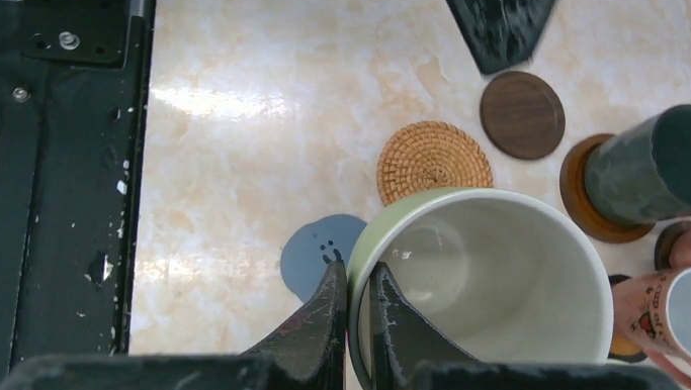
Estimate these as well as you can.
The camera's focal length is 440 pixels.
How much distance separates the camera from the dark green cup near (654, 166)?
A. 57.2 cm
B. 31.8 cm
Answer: B. 31.8 cm
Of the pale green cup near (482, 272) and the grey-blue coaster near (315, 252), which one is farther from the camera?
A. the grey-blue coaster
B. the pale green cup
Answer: A. the grey-blue coaster
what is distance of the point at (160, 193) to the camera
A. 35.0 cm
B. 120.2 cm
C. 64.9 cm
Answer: A. 35.0 cm
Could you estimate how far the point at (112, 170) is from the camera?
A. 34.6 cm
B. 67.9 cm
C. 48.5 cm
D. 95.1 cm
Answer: A. 34.6 cm
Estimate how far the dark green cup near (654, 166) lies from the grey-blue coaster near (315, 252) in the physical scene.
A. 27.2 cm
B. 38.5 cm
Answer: A. 27.2 cm
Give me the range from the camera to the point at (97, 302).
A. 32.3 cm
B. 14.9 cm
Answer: A. 32.3 cm
